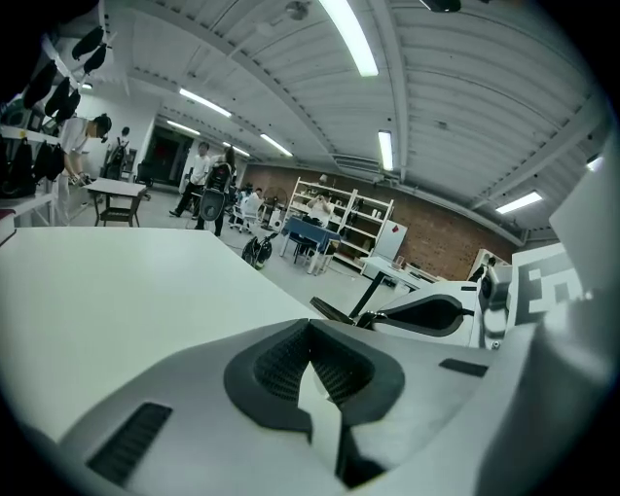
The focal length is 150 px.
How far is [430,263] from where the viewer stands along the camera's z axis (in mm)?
3215

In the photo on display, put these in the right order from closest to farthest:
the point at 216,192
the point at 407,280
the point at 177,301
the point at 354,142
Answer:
1. the point at 177,301
2. the point at 407,280
3. the point at 216,192
4. the point at 354,142

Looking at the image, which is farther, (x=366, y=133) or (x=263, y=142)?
(x=263, y=142)

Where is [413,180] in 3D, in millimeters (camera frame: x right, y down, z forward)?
(2791, -1830, 3294)

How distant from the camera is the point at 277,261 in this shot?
254.2 cm

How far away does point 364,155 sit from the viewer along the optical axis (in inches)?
130.76

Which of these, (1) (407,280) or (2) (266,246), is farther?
(2) (266,246)

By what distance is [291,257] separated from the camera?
9.755 feet

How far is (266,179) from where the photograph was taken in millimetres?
4872

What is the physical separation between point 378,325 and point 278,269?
2.214 metres

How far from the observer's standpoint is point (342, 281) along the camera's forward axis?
274.3 cm

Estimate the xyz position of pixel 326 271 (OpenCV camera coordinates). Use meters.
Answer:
(0.335, 0.484, 2.931)

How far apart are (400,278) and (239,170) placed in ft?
19.681

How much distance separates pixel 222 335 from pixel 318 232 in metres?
2.291

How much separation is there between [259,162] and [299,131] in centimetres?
237.9

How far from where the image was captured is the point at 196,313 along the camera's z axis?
16.2cm

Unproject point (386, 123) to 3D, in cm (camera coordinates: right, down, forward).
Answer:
(131.0, -212.3, 187.2)

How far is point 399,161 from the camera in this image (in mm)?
2777

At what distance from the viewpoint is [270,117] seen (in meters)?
2.796

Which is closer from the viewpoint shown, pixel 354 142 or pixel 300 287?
pixel 300 287

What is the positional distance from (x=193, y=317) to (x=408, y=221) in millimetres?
4410

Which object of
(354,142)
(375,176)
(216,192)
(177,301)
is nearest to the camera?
(177,301)

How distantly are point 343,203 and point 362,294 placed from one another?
263.8 centimetres
